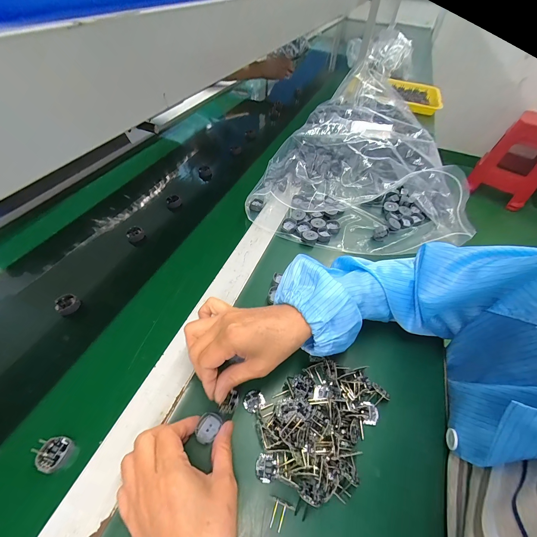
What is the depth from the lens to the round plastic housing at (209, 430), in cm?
28.0
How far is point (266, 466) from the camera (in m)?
0.266
